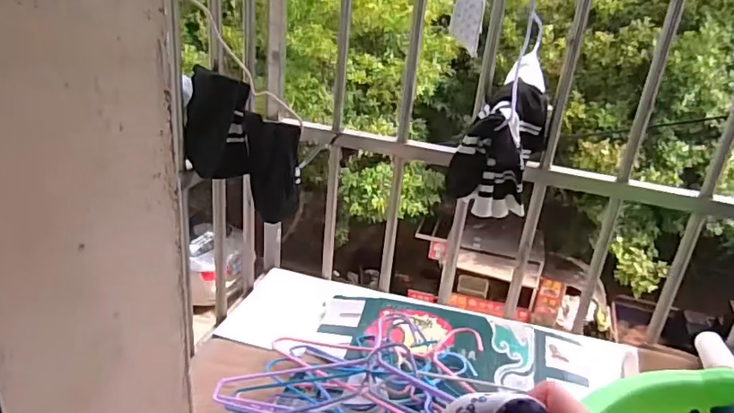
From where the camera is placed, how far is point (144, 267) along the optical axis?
1.418ft

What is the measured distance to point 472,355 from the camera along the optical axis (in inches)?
32.71

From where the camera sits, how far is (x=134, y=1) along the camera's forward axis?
36.0 cm

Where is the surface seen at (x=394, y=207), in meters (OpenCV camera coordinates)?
(0.049, 0.002, 0.959)

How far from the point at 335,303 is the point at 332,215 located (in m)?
0.16

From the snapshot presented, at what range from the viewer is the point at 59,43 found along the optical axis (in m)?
0.31

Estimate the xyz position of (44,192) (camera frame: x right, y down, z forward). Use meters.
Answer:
(-0.191, -0.008, 0.320)

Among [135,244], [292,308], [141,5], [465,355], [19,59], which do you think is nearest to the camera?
[19,59]

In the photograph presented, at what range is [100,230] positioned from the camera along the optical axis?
375 mm

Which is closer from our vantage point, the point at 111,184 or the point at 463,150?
the point at 111,184

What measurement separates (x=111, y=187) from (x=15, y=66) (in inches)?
4.26

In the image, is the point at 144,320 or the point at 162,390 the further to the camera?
the point at 162,390

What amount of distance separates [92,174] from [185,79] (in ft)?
1.16

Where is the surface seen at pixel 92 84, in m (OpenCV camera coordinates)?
(-0.174, -0.077, 0.342)

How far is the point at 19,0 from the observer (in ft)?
0.93

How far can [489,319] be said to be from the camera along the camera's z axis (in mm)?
883

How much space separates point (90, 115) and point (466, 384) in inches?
23.29

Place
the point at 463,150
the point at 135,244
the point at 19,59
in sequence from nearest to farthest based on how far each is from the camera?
the point at 19,59 < the point at 135,244 < the point at 463,150

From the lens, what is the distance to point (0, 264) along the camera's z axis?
297 mm

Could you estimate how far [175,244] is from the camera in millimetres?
468

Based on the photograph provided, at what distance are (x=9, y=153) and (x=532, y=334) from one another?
779mm

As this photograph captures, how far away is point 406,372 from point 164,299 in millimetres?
385

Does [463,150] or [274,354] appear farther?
[274,354]
